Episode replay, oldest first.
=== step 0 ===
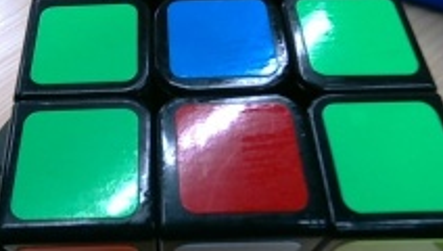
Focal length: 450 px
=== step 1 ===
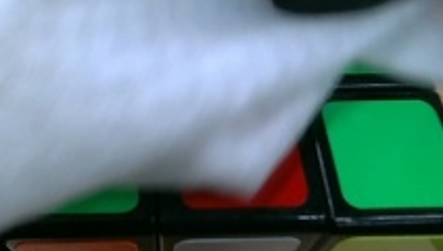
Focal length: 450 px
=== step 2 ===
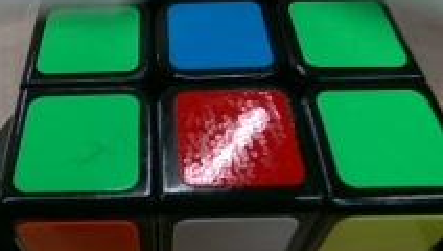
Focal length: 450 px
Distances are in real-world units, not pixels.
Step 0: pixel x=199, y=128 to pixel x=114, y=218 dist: 1.8 cm
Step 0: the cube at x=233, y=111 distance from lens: 6.8 cm
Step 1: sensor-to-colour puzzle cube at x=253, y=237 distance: 6.5 cm
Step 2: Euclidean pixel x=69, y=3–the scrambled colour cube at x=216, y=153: 4.2 cm
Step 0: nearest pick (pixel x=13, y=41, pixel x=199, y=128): pixel x=199, y=128
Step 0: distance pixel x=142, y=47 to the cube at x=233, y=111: 1.8 cm
